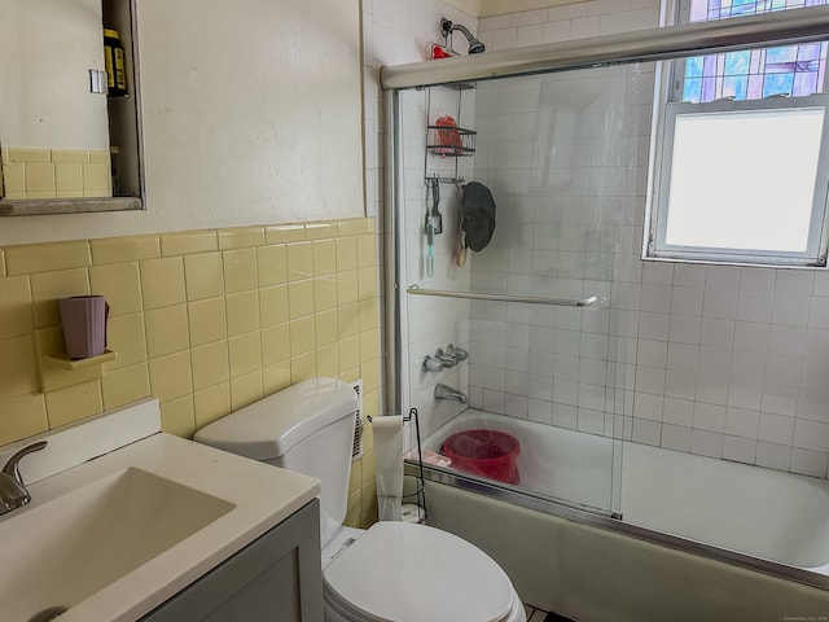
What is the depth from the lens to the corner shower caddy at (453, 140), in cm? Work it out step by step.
Edges: (450, 83), (449, 183)
Real span across the view ≈ 39.2 cm
Apparent span = √((450 − 449)² + (183 − 83)²) = 100 px
Focal length ≈ 610 px
Depth = focal length × real span ÷ apparent span = 610 × 39.2 ÷ 100 = 239.1 cm
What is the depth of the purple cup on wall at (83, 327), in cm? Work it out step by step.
Edges: (83, 295), (83, 359)
Real span across the view ≈ 12.1 cm
Apparent span = 359 − 295 = 64 px
Depth = focal length × real span ÷ apparent span = 610 × 12.1 ÷ 64 = 115.3 cm
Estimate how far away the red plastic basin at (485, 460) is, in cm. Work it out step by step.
Edges: (440, 447), (518, 468)
Real span across the view ≈ 33.6 cm
Apparent span = √((518 − 440)² + (468 − 447)²) = 81 px
Depth = focal length × real span ÷ apparent span = 610 × 33.6 ÷ 81 = 253.0 cm
